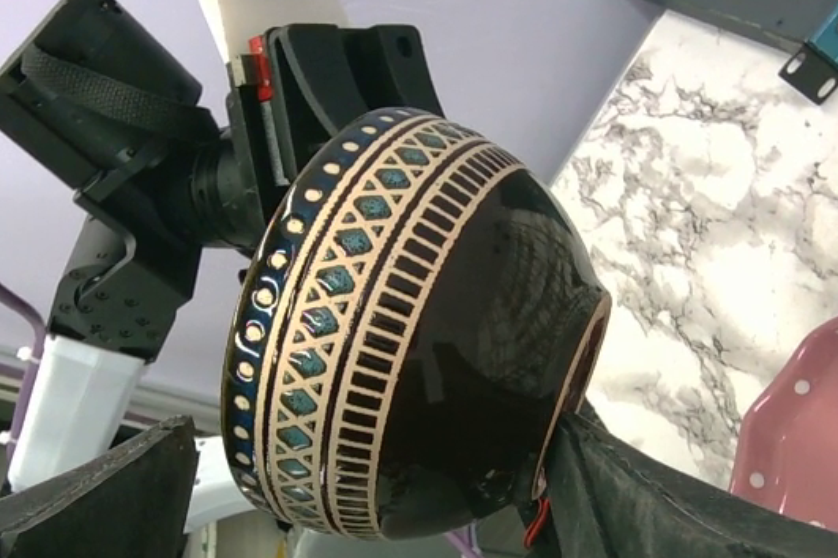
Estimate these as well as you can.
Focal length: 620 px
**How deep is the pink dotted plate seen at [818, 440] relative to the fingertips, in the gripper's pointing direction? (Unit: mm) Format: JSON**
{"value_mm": 67}

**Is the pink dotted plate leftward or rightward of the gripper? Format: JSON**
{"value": "right"}

